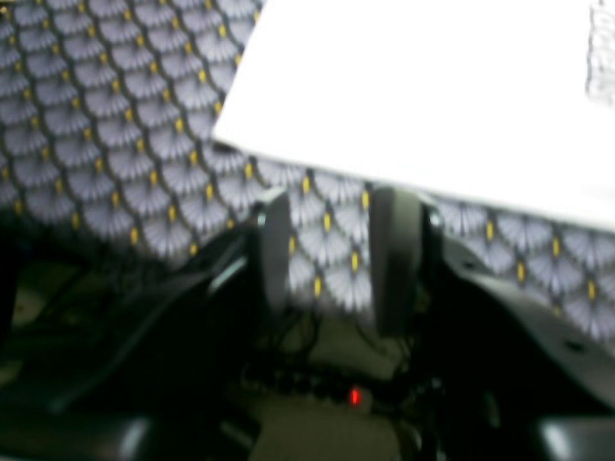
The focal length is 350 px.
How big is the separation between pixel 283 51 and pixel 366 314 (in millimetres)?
195

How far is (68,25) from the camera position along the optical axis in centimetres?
28.0

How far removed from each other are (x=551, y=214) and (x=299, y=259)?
156mm

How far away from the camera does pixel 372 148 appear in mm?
227

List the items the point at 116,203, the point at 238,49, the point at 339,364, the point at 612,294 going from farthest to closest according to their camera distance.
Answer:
the point at 339,364, the point at 238,49, the point at 116,203, the point at 612,294

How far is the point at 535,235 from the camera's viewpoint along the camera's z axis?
0.199m

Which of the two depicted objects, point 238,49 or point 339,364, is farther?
point 339,364

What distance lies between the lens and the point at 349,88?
0.242m

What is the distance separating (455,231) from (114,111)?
9.59 inches

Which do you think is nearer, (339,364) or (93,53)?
(93,53)

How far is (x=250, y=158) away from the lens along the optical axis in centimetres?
23.4

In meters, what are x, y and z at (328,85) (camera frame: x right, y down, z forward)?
(0.016, -0.102, 0.244)

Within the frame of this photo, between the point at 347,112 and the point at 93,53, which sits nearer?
the point at 347,112

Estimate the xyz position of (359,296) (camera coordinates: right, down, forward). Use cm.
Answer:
(3.0, 3.9, 20.0)

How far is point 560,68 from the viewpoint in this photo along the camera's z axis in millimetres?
228

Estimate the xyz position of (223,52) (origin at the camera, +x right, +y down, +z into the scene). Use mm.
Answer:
(-61, -130, 260)

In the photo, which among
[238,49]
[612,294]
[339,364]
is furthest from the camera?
[339,364]

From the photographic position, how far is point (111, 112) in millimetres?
253

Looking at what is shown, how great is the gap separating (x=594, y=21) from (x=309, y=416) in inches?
35.36

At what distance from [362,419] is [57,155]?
2.756 ft

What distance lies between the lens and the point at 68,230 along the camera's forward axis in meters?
0.230

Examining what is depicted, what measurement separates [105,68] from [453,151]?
0.254 m

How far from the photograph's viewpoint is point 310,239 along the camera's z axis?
0.699 feet
